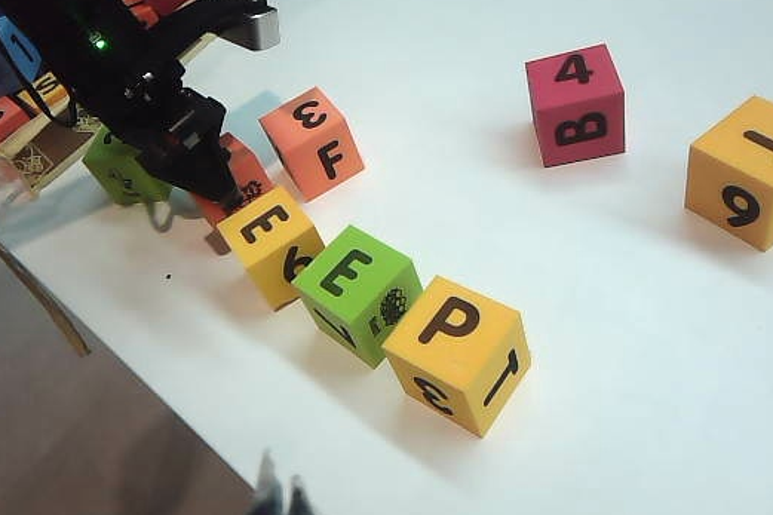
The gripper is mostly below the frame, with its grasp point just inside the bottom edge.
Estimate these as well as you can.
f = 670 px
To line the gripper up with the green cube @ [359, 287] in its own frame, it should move 1 centimeter to the right and 13 centimeters down.
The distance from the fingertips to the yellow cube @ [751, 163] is 33 centimeters.
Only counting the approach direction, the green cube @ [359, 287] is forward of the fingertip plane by 24 centimeters.
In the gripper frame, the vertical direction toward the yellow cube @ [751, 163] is down.
